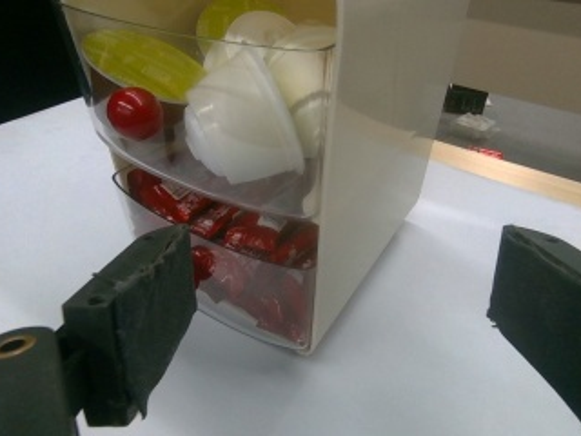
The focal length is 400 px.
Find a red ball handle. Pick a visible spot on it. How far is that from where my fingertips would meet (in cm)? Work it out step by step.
Where the fingertips would meet: pixel (337, 240), depth ≈ 11.2 cm
Red ball handle: pixel (135, 113), depth ≈ 12.5 cm
Forward = object depth - fingertip depth = 12.5 - 11.2 = 1.3 cm
Right of the fingertips ≈ -6.3 cm
Down from the fingertips ≈ -4.0 cm
Distance = √(forward² + right² + down²) = √(1.3² + (-6.3)² + (-4.0)²) = 7.6 cm
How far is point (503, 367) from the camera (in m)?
0.215
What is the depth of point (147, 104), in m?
0.127
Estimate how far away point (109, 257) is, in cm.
26.9
